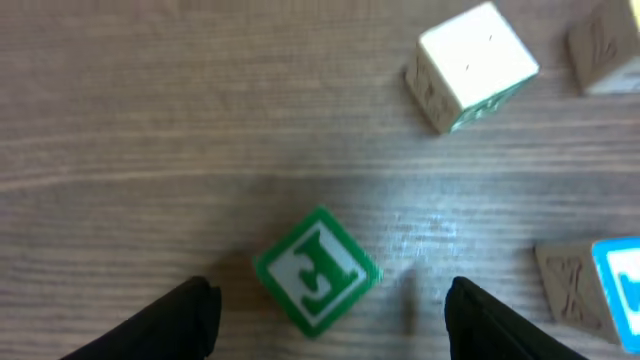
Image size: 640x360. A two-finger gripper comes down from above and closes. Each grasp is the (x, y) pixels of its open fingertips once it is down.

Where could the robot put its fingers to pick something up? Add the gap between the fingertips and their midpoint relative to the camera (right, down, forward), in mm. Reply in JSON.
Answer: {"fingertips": [[268, 316], [375, 221]], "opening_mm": 53, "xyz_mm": [0, 33, 123]}

